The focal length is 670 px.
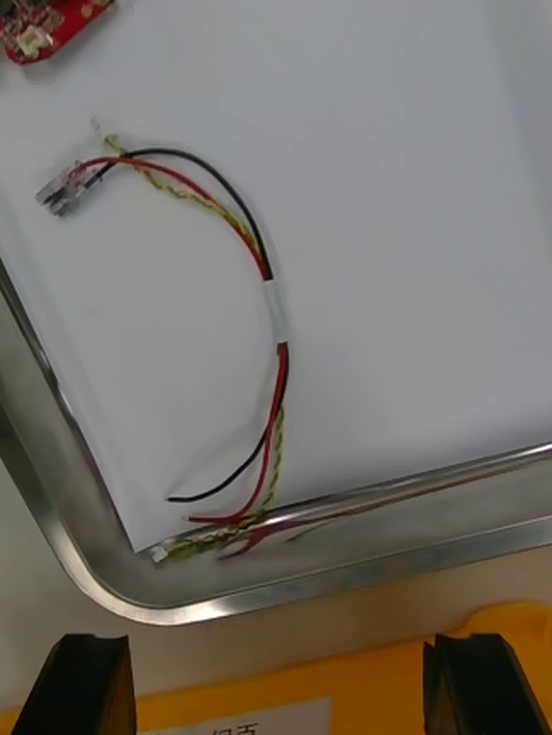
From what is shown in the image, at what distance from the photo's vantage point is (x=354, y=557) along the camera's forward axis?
250mm

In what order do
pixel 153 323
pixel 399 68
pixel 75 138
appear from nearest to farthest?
pixel 399 68 → pixel 75 138 → pixel 153 323

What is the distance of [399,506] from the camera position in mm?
258

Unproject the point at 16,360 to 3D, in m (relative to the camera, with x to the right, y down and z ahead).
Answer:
(-0.097, -0.003, 0.252)

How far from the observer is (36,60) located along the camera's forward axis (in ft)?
0.702

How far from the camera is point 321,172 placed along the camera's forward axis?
8.80 inches

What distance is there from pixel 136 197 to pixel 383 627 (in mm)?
204

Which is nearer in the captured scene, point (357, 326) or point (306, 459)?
point (357, 326)

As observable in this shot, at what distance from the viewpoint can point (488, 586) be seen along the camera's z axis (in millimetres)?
277

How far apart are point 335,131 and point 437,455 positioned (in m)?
0.126

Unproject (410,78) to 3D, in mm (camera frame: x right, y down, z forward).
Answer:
(43, -93, 209)

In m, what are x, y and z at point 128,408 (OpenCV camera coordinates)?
(-0.058, 0.016, 0.267)

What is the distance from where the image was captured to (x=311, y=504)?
0.890ft

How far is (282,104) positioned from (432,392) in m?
0.115

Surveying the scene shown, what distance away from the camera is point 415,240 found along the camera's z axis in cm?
22.8

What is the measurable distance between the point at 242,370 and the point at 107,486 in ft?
0.257

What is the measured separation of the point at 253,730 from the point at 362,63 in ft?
0.840

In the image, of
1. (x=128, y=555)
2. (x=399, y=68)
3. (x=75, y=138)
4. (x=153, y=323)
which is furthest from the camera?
(x=128, y=555)

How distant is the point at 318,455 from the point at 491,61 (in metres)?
0.152

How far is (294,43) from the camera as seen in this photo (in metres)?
0.209

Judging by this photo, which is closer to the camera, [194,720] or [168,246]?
[168,246]

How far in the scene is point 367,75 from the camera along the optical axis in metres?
0.210
